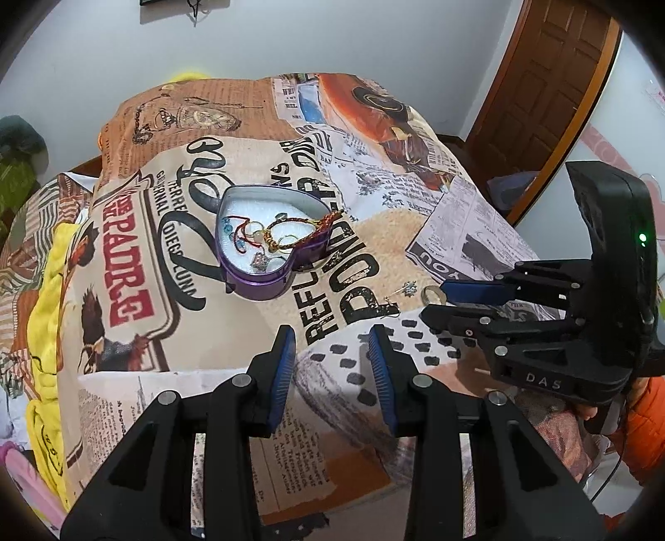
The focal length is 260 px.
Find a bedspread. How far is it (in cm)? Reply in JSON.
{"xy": [175, 325], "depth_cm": 15.4}
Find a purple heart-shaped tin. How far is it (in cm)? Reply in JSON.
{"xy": [266, 287], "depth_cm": 18.1}
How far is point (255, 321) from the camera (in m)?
0.17
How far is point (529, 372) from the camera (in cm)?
8.6
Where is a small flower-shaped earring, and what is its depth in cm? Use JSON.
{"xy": [408, 287], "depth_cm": 18.3}
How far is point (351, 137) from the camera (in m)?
0.40
